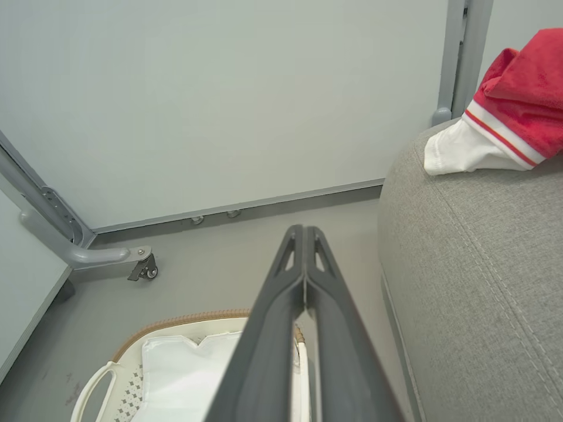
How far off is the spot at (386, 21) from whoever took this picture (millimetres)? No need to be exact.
About 514mm.
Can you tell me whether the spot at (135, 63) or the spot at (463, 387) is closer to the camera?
The spot at (463, 387).
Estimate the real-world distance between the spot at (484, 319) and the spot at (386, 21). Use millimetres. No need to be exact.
About 533mm.
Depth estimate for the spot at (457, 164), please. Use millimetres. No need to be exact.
About 274mm.
